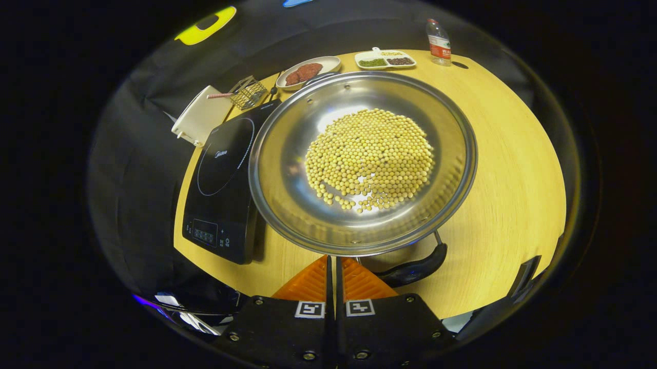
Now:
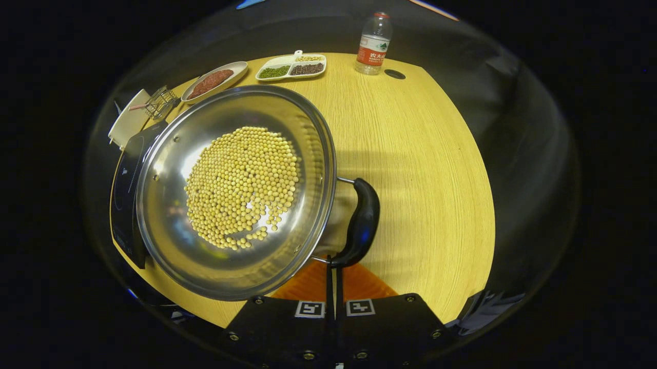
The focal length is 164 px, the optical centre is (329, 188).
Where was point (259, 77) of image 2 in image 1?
[363, 66]
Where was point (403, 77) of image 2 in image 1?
[467, 67]
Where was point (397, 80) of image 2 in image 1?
[464, 70]
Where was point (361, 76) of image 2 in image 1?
[440, 67]
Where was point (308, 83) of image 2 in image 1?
[408, 72]
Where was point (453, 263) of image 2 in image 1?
[542, 197]
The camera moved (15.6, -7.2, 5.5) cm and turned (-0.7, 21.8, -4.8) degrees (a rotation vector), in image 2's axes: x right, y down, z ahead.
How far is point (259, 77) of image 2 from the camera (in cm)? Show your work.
Match in image 1: (363, 66)
Lens distortion: too large to triangulate
Estimated depth ~ 26.9 cm
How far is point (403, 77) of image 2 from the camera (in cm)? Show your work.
Match in image 1: (467, 67)
Lens distortion: too large to triangulate
Estimated depth ~ 29.8 cm
